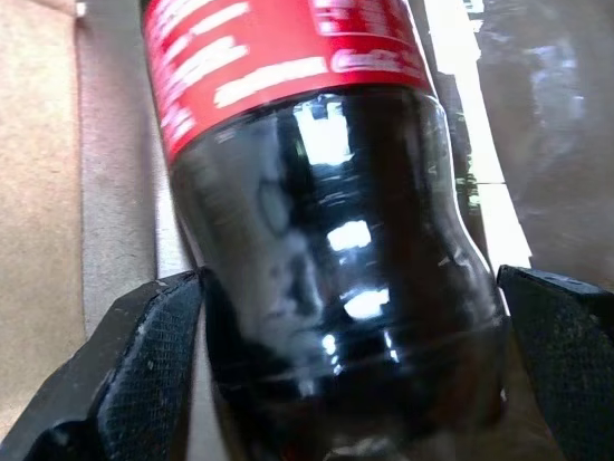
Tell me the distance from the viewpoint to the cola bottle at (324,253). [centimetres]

8.1cm.

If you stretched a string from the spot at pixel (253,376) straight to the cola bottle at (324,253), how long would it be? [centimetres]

2.8cm.

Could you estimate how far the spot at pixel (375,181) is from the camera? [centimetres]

8.3cm.

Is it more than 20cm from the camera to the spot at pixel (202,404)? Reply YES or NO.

NO.

